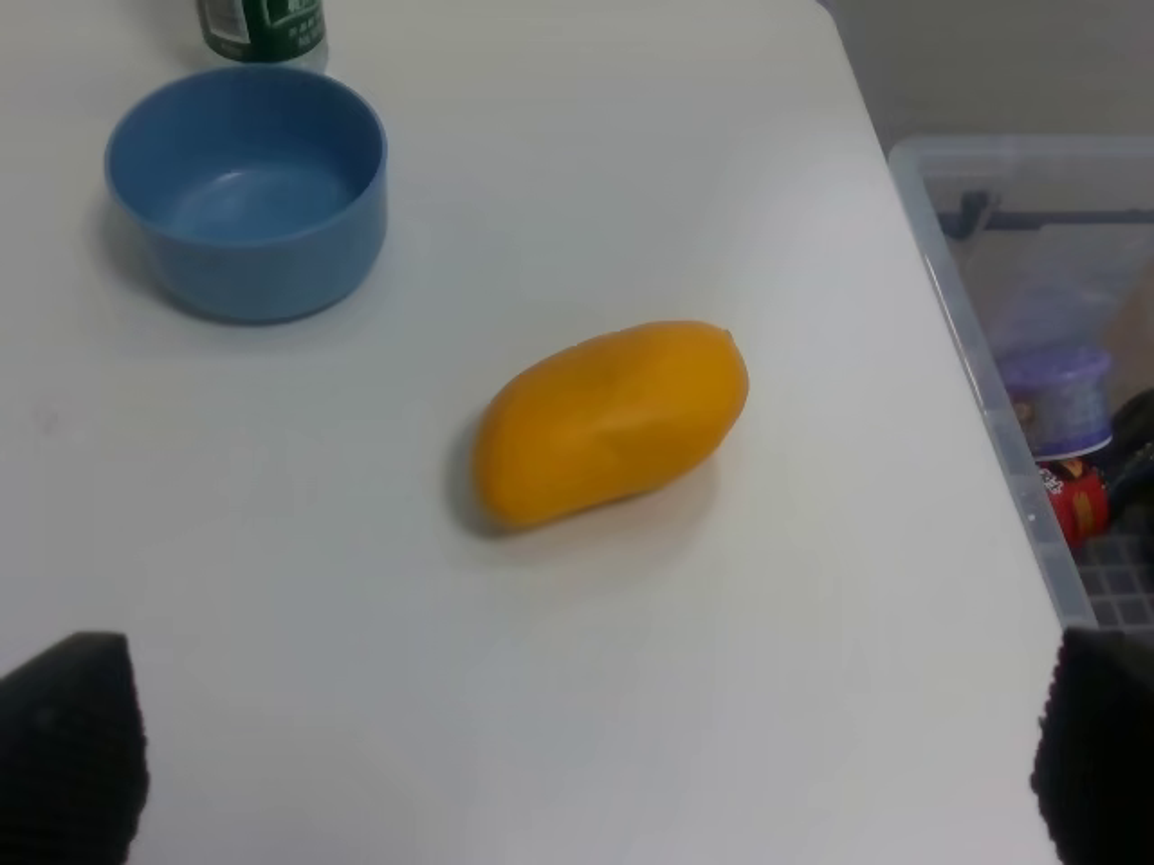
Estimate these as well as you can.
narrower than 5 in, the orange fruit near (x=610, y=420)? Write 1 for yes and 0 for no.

1

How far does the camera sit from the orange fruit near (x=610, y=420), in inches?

About 15.7 in.

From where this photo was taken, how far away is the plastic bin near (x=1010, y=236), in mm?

About 623 mm.

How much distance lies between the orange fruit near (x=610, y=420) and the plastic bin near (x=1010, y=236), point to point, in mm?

About 341 mm.

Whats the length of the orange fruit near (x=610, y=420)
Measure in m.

About 0.114 m.

